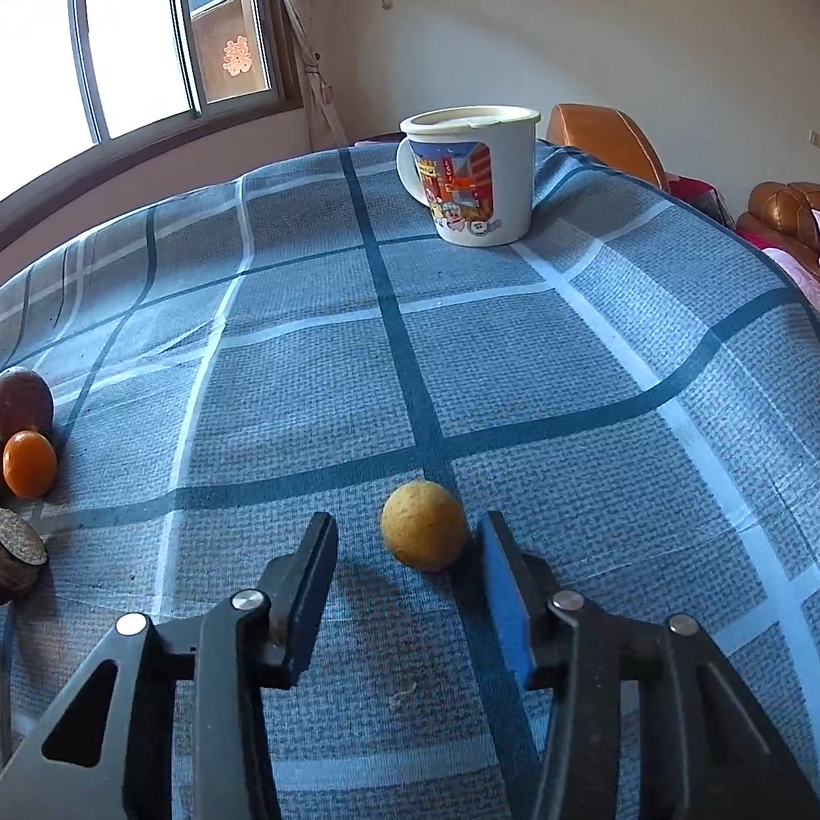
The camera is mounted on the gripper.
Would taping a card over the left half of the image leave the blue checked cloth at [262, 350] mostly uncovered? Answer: no
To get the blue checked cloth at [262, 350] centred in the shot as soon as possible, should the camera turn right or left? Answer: left
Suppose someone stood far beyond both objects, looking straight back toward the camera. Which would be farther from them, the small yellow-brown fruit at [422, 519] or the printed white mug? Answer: the small yellow-brown fruit
